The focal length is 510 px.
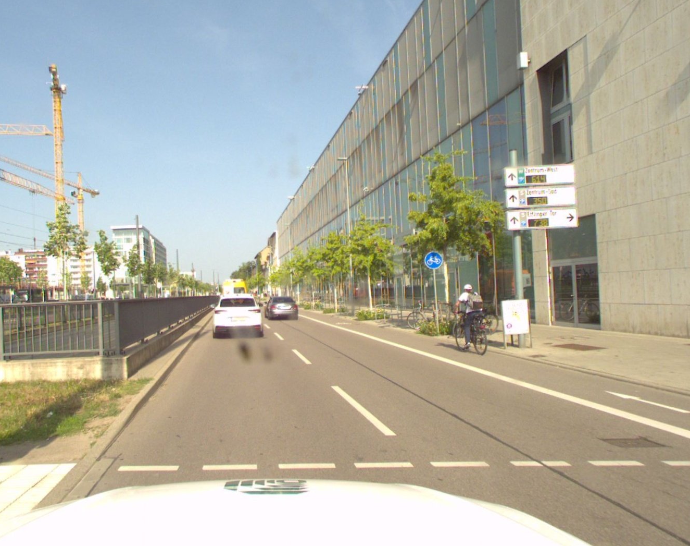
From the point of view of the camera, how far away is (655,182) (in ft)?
49.2

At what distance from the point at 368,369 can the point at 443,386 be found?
2249mm

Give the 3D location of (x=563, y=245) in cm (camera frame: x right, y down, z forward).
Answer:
(716, -90, 1887)

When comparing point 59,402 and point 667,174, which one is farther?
point 667,174

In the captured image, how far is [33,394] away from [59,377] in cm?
82

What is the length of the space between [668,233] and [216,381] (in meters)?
12.2

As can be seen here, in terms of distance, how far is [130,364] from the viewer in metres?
8.68

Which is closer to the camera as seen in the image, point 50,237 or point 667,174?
point 667,174

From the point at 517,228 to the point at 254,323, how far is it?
850cm

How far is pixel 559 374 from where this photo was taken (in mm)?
10790

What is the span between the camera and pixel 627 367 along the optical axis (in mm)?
10943

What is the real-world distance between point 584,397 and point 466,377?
2189mm

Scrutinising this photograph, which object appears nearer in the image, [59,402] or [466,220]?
[59,402]

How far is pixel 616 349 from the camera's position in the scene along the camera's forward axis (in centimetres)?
1342

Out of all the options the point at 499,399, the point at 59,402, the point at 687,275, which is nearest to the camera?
the point at 59,402

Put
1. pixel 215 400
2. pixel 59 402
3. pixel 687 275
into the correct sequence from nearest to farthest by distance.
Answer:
1. pixel 59 402
2. pixel 215 400
3. pixel 687 275

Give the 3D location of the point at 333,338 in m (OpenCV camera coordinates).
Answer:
(-0.59, 2.39, 18.80)

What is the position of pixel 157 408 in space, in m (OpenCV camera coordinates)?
(-2.74, 1.92, 6.86)

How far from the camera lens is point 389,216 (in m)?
36.7

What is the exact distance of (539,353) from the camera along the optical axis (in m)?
13.6

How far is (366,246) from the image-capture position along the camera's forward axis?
27879 mm

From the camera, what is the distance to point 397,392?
8509 millimetres

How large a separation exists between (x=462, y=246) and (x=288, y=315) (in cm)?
1262
